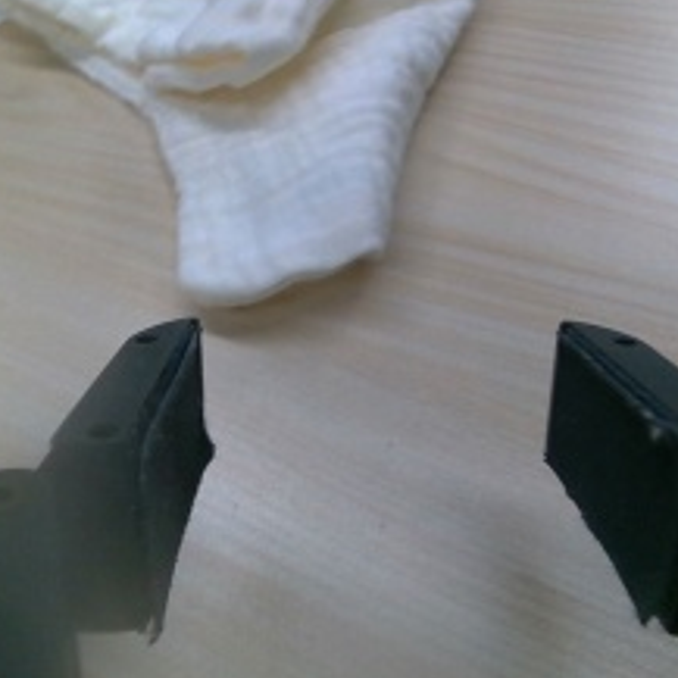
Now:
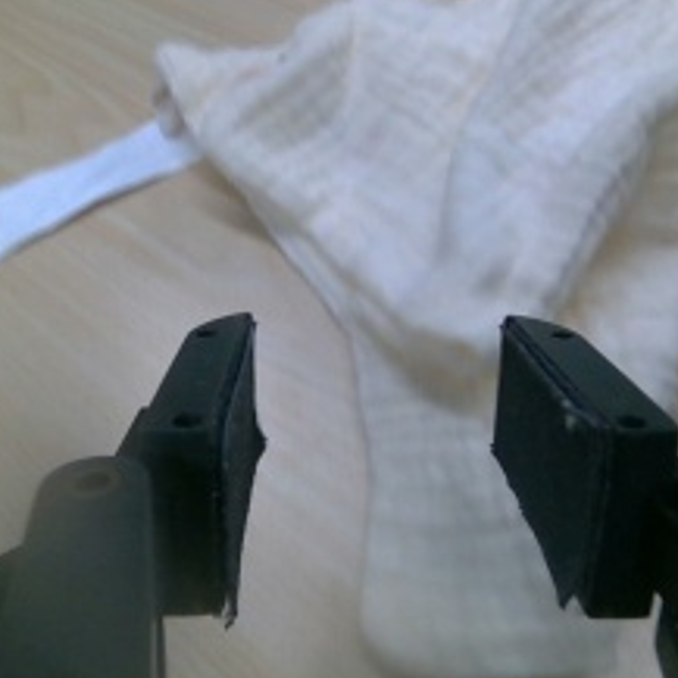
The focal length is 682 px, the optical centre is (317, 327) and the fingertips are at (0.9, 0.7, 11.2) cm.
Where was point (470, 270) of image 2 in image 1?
[232, 1]
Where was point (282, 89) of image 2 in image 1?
out of view
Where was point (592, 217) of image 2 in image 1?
out of view
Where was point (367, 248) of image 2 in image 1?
[151, 33]
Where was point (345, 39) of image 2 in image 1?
out of view
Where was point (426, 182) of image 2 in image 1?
out of view
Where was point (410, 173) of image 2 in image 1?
out of view
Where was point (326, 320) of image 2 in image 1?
[126, 113]
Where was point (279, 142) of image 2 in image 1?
out of view
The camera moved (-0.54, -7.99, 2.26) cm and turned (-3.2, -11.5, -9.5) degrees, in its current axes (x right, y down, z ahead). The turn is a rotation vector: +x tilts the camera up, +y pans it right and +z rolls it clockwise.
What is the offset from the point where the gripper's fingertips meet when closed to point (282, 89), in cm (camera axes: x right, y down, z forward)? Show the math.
Match in image 1: out of view, so can't triangulate
Estimated depth ≈ 21.2 cm
Right of the camera = (x - centre x) * depth / focal length = (282 - 317) * 21.2 / 682 = -1.1 cm
Down from the camera = (y - centre y) * depth / focal length = (89 - 327) * 21.2 / 682 = -7.4 cm
Offset = (right, down, depth) - fingertips = (-1.1, -7.4, 21.2) - (0.9, 0.7, 11.2) = (-2.0, -8.1, 10.0) cm
If I closed now, would that point be between the fingertips? no
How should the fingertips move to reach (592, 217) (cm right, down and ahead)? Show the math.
Match in image 1: out of view, so can't triangulate
Estimated depth ≈ 16.1 cm
Right of the camera = (x - centre x) * depth / focal length = (592 - 317) * 16.1 / 682 = 6.5 cm
Down from the camera = (y - centre y) * depth / focal length = (217 - 327) * 16.1 / 682 = -2.6 cm
Offset = (right, down, depth) - fingertips = (6.5, -2.6, 16.1) - (0.9, 0.7, 11.2) = (5.6, -3.3, 4.9) cm
If I closed now, would that point be between the fingertips? no
